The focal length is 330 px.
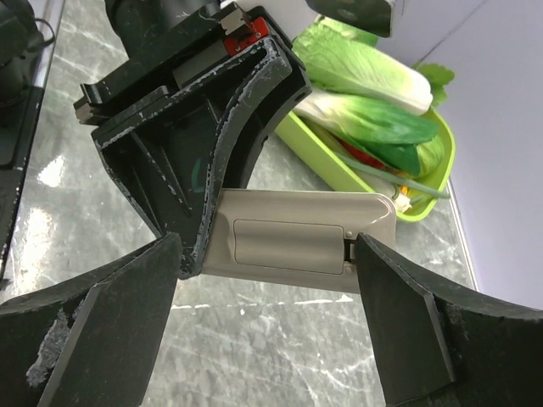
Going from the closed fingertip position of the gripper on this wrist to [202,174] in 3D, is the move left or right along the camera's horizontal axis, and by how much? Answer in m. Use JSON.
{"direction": "left", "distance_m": 0.031}

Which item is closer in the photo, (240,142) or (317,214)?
(317,214)

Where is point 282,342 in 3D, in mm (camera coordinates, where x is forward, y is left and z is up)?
(433, -6, -183)

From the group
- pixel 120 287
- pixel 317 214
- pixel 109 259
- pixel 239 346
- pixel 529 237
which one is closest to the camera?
pixel 120 287

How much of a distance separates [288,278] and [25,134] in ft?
1.29

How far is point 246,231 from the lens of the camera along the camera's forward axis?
16.9 centimetres

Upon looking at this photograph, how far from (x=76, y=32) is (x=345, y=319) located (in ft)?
1.85

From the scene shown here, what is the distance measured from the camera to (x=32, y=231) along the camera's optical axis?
1.185 ft

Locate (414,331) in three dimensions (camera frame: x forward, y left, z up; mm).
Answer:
(82, -34, -32)

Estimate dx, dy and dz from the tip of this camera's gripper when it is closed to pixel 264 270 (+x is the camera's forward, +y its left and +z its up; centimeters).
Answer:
(2.0, 0.1, -1.6)

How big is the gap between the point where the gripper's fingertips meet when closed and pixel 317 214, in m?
0.03

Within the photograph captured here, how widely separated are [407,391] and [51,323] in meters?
0.09

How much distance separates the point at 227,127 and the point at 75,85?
40.3 centimetres

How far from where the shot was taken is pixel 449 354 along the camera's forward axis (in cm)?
6.6

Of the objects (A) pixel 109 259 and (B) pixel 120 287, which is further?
(A) pixel 109 259

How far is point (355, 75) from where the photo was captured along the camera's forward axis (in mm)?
454

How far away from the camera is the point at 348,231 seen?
15.2 centimetres

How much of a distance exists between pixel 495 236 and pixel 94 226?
66.5cm

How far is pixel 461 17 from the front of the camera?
70.1 centimetres

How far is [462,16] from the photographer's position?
699 millimetres

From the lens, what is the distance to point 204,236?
0.558ft

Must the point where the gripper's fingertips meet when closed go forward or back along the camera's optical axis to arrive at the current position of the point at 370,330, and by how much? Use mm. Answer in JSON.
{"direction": "back", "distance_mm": 26}

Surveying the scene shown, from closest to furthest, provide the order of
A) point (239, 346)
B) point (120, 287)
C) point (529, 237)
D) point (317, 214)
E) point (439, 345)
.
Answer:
point (439, 345), point (120, 287), point (317, 214), point (239, 346), point (529, 237)

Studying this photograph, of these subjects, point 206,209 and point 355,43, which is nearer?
point 206,209

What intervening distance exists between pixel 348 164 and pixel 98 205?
33.5cm

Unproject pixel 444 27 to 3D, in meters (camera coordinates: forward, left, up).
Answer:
(0.721, -0.363, 0.380)

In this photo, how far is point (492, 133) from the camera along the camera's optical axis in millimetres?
639
